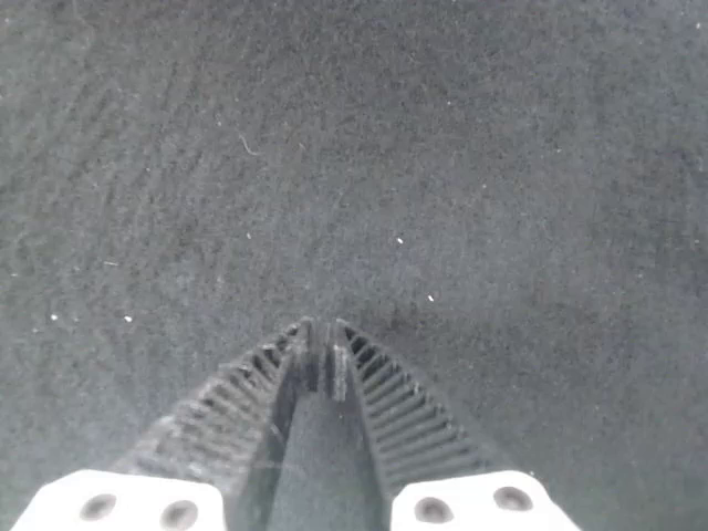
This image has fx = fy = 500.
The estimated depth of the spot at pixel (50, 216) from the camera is 136 mm.
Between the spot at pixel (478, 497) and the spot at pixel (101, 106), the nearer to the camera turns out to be the spot at pixel (478, 497).
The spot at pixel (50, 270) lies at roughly 135 mm from the camera.
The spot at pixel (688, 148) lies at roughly 147 mm from the camera.
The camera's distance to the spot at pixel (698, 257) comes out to 146 mm.
